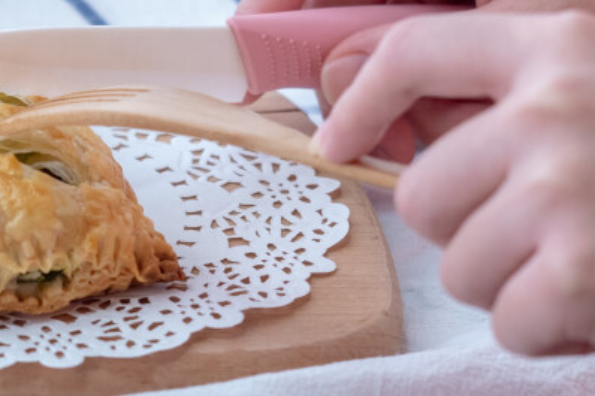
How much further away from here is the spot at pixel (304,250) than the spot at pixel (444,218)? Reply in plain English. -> How much farther the spot at pixel (304,250) is than the spot at pixel (444,218) from the camera: 0.092 m.
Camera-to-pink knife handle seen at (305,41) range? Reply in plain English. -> The pink knife handle seen at (305,41) sits 0.473 m from the camera.
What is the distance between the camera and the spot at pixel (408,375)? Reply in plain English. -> From the look of it, the spot at pixel (408,375) is 0.440 m from the camera.
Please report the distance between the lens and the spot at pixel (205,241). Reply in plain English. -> From the look of it, the spot at pixel (205,241) is 0.492 m from the camera.
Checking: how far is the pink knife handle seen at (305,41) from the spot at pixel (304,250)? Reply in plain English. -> The pink knife handle seen at (305,41) and the spot at pixel (304,250) sit about 0.052 m from each other.
